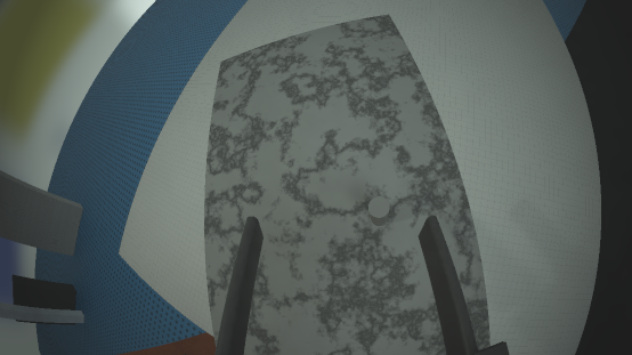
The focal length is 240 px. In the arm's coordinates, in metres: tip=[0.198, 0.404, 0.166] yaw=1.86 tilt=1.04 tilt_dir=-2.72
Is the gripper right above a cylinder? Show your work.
Cylinder: at (379, 210)
Spot straight below the gripper: (362, 241)
Gap right in the image ~ 0.019 m
Gap up in the image ~ 0.021 m
Image right, in the arm's axes = (cos(yaw), sin(yaw)) = (cos(1.86), sin(1.86)) = (-0.285, 0.958)
Image up, in the arm's axes = (-sin(yaw), cos(yaw)) = (-0.958, -0.285)
Move = gap right * image right + gap up * image up = 0.019 * (-0.285, 0.958) + 0.021 * (-0.958, -0.285) = (-0.026, 0.012) m
New position = tip + move = (0.198, 0.404) + (-0.026, 0.012) = (0.172, 0.416) m
Length of the move = sqrt((-0.026)**2 + 0.012**2) = 0.029 m
Lined up (within 0.02 m)? 0.029 >= 0.02, so no
